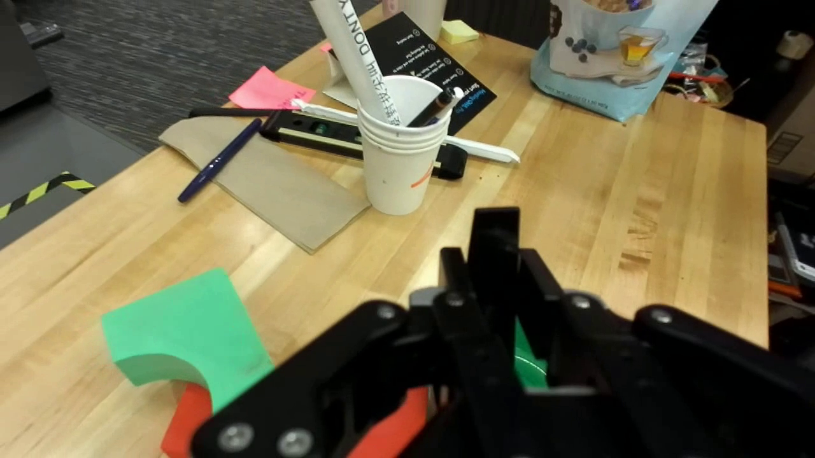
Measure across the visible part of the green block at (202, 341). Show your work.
Actual size ≈ 8.0 cm
Edges: (128, 379), (250, 318)
Size in pixels = sqrt((250 - 128)^2 + (379 - 318)^2) = 136 px
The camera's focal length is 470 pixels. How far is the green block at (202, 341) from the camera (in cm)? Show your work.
Depth = focal length * actual size / size in pixels = 470 * 8.0 / 136 = 27.6 cm
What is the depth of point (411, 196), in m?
0.440
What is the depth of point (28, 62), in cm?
221.5
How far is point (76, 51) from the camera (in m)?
2.691
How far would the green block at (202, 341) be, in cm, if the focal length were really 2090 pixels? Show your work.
Depth = focal length * actual size / size in pixels = 2090 * 8.0 / 136 = 122.9 cm
